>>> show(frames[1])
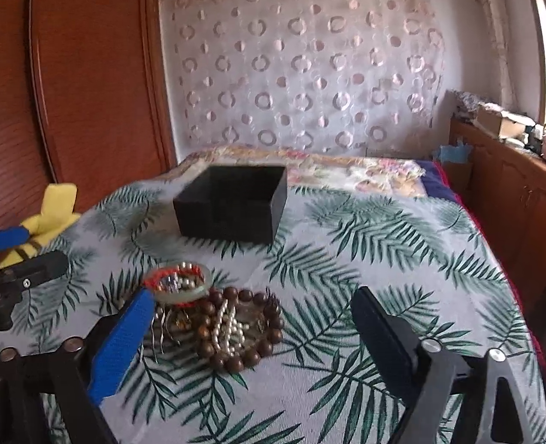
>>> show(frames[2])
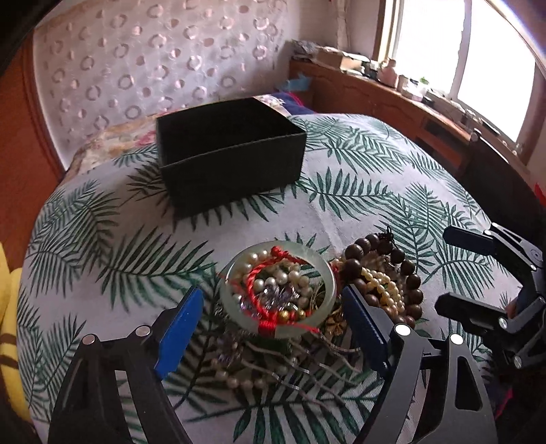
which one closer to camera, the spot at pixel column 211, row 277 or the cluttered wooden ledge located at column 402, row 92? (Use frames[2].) the spot at pixel column 211, row 277
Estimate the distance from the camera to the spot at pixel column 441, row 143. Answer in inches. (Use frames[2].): 32.7 inches
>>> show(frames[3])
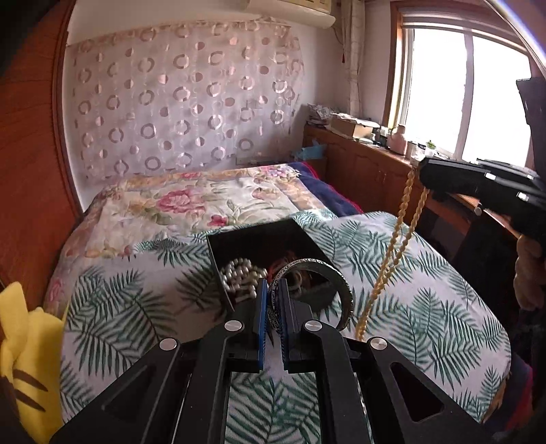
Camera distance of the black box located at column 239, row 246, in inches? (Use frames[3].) 11.3 inches
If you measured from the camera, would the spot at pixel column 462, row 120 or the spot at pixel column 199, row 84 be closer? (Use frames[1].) the spot at pixel column 462, row 120
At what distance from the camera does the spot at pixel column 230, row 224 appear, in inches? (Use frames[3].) 34.0 inches
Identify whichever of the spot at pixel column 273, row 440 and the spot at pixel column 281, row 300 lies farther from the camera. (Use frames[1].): the spot at pixel column 281, row 300
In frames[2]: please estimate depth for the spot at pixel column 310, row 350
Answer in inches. 4.6 inches
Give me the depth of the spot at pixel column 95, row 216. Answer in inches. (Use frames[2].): 6.8 inches
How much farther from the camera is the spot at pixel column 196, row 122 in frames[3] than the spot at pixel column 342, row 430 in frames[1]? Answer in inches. 59.5 inches
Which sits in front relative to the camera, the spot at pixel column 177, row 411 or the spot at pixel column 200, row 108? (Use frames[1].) the spot at pixel column 177, row 411
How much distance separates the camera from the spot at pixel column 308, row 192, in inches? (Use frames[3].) 46.9 inches
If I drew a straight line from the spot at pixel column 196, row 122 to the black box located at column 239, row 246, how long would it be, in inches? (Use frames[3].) 71.9 inches
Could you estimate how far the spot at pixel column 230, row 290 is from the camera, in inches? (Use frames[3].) 9.9 inches
